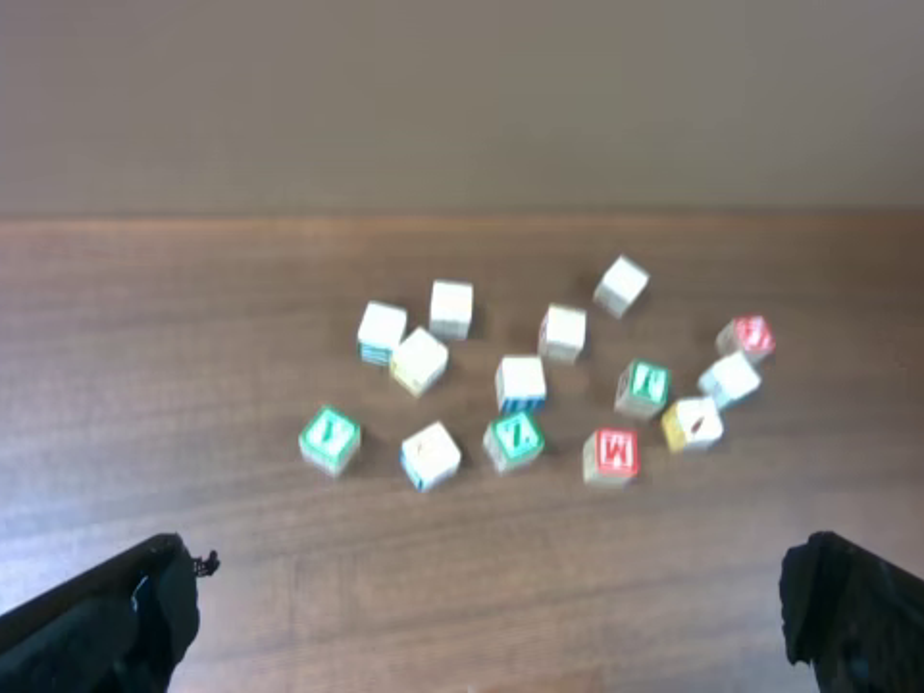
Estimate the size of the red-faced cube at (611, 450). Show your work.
Real size ≈ 4.1 cm
Edges: (611, 430), (611, 486)
Apparent size = 486 − 430 = 56 px
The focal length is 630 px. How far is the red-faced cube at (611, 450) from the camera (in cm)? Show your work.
Depth = focal length × real size / apparent size = 630 × 4.1 / 56 = 46.1 cm
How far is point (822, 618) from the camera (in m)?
0.09
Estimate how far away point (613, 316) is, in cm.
53.0
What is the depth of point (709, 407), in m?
0.47
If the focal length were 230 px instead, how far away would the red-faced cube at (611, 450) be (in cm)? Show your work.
Depth = focal length × real size / apparent size = 230 × 4.1 / 56 = 16.8 cm
